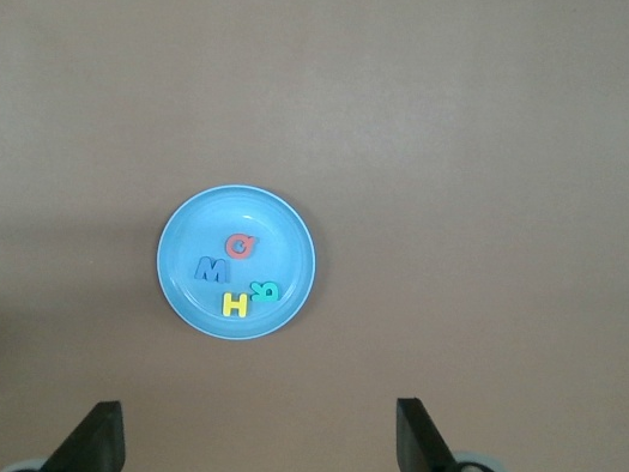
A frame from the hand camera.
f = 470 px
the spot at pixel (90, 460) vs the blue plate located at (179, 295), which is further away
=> blue plate located at (179, 295)
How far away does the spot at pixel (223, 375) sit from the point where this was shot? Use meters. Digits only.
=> 0.620
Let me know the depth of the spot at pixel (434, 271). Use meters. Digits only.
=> 0.616
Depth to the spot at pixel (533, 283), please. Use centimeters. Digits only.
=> 62.7
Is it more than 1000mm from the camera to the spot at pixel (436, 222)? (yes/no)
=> No
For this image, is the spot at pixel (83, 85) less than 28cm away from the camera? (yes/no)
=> No
